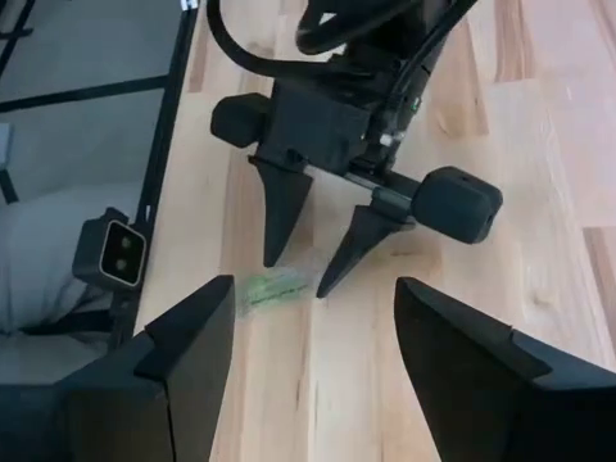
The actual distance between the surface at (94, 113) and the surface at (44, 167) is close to 0.3 m.
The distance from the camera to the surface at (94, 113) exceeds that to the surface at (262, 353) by 1.4 m.
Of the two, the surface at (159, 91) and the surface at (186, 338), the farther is the surface at (159, 91).
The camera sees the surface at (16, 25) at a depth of 2.2 m.
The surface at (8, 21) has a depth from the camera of 2.2 m.
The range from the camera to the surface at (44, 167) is 1.6 m.
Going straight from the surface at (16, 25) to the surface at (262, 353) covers 2.7 m.
